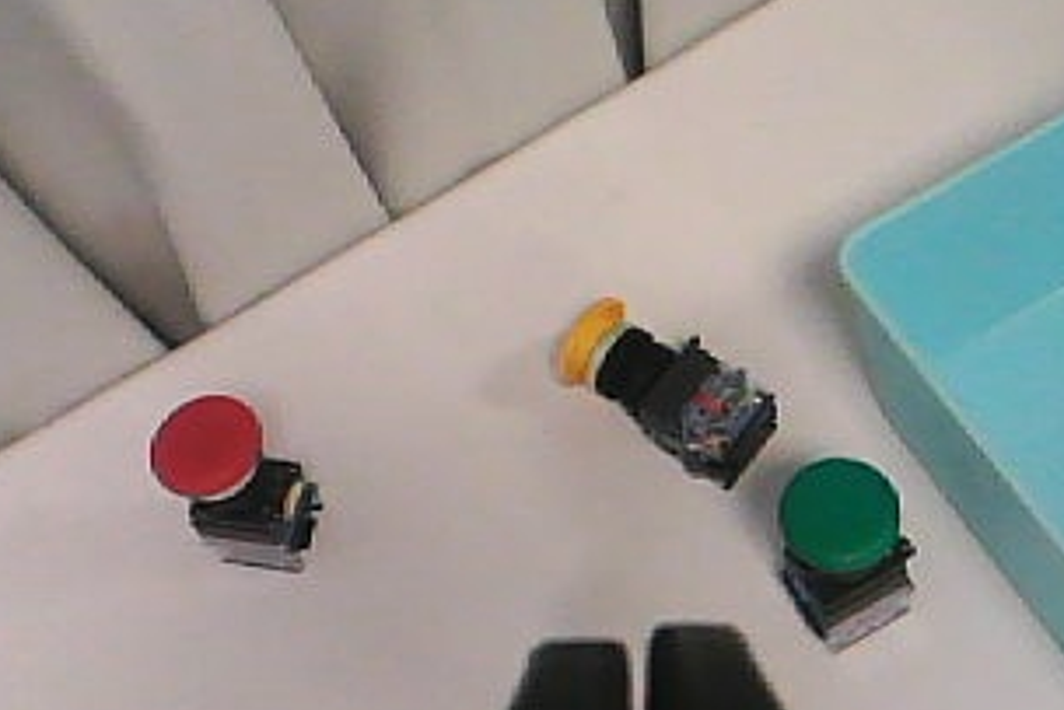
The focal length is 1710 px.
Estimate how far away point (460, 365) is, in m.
0.667
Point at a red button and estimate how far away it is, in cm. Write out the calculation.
Location: (204, 452)
Edges: (152, 447), (260, 447)
Apparent span = 260 - 152 = 108 px
True span ≈ 3.7 cm
Distance = focal length * true span / apparent span = 1710 * 3.7 / 108 = 58.6 cm
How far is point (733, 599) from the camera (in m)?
0.600
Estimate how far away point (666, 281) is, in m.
0.674
